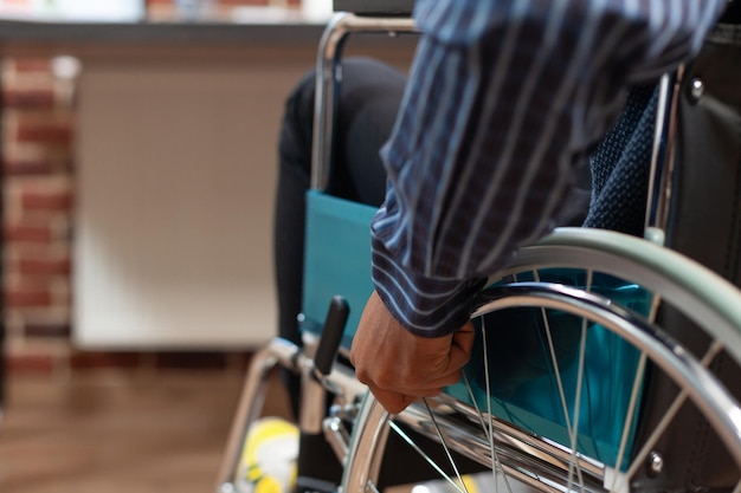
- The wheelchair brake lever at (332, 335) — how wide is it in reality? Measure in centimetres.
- 2.2 cm.
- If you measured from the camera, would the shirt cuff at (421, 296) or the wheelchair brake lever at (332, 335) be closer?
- The shirt cuff.
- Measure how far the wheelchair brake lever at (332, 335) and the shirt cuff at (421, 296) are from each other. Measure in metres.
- 0.354 m.
